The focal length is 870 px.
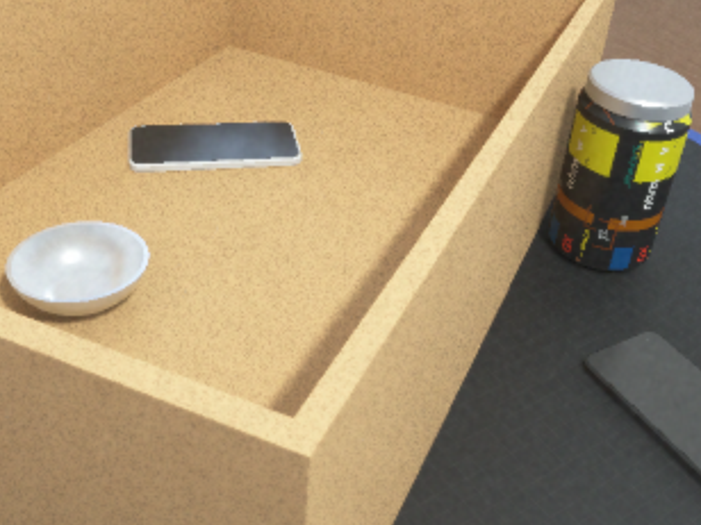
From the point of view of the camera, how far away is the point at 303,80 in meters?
0.884

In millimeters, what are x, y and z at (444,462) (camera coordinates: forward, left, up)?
(509, -55, -114)

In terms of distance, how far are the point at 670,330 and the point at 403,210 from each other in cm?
22.7

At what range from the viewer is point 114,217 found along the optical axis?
0.675 meters

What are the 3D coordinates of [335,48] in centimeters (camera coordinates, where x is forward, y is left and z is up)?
(88.5, 1.5, 21.9)

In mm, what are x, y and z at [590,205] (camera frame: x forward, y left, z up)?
(629, -176, 42)

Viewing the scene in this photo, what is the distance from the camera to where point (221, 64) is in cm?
90.0

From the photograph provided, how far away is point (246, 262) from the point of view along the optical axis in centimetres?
64.0

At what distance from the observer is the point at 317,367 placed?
1.837 ft

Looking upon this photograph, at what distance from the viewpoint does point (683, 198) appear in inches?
29.80

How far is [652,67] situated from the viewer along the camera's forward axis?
62.2cm

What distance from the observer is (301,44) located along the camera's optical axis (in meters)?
0.899

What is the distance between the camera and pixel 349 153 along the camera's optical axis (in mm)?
774
